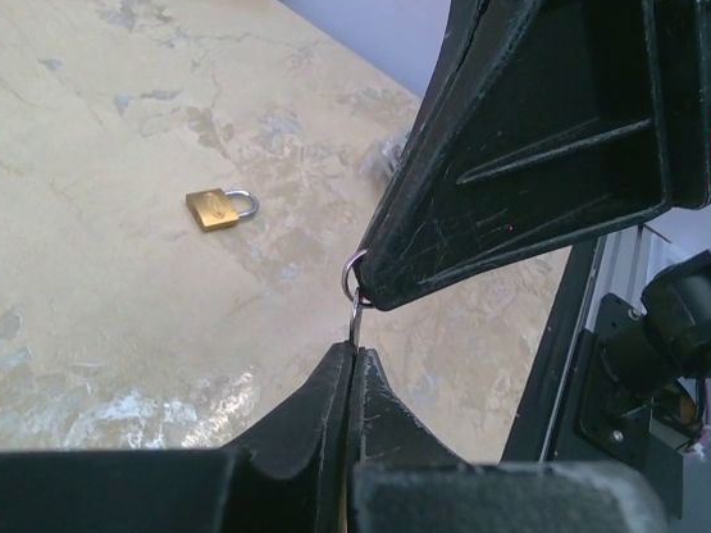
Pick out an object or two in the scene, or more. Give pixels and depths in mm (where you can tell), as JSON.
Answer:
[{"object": "small brass padlock", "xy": [220, 206], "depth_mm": 426}, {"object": "thin metal key", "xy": [352, 326]}]

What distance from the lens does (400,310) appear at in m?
0.441

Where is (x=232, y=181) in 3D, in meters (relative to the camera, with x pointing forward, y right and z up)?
(0.465, -0.112, 0.078)

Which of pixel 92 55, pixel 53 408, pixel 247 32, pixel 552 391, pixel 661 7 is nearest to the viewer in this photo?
pixel 661 7

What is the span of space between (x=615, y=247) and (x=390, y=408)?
0.624 m

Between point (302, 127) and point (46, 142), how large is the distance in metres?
0.239

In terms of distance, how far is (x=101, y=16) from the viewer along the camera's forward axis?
54.2cm

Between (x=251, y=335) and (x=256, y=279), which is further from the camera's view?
(x=256, y=279)

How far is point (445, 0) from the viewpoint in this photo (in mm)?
638

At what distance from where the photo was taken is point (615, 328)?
51.6 centimetres

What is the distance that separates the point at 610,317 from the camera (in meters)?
0.525

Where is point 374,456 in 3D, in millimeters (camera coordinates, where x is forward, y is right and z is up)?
(73, 3, -28)

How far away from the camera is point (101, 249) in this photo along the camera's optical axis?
377 millimetres

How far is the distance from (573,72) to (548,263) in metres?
0.474

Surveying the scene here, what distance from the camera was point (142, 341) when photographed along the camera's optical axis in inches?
13.58

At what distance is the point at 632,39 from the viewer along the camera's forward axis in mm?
111

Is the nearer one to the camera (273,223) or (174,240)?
(174,240)

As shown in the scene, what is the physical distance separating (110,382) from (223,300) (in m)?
0.097
